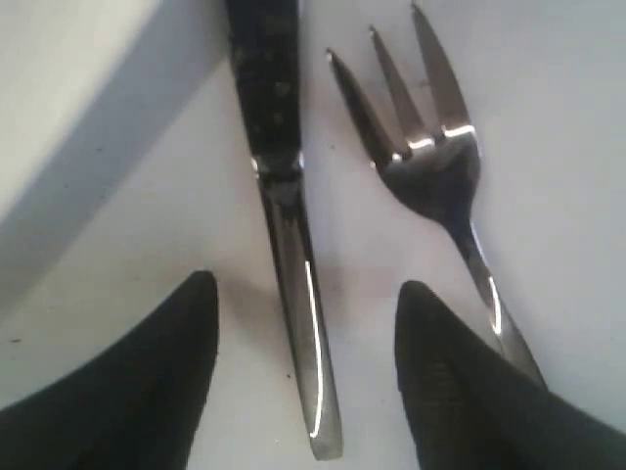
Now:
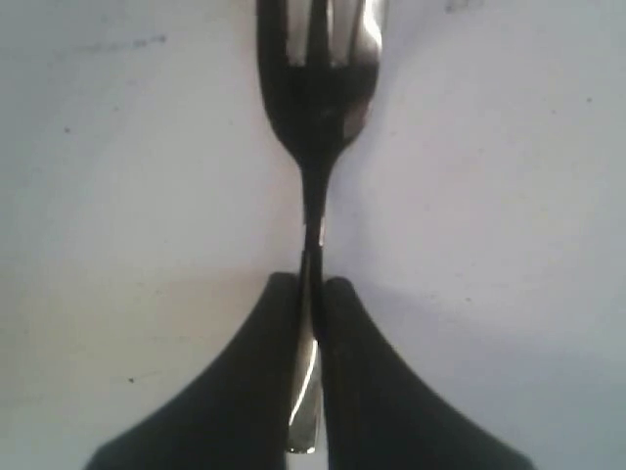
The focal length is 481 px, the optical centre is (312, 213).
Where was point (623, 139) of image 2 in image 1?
out of view
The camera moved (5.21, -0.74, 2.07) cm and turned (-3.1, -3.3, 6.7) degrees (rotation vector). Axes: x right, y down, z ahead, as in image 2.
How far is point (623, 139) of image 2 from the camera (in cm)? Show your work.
In image 1: out of view, so can't triangulate
Depth by eye ≈ 10.6 cm
